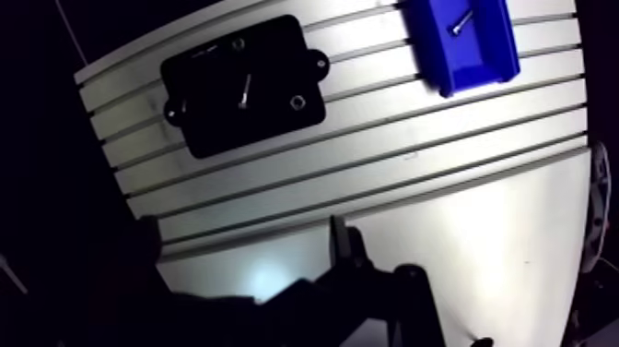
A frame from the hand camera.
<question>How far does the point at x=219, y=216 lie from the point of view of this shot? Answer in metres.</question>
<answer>Around 0.547 metres</answer>
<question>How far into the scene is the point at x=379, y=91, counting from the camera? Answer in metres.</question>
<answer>Around 0.462 metres</answer>
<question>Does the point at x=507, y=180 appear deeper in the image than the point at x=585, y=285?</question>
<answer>No</answer>
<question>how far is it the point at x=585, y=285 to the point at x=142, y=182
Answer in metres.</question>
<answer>Around 2.685 metres</answer>
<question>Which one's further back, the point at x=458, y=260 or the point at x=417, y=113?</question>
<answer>The point at x=458, y=260</answer>
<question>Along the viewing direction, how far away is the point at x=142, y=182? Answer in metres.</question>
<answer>Around 0.529 metres</answer>
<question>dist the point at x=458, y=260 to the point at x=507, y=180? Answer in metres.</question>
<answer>Around 0.160 metres</answer>
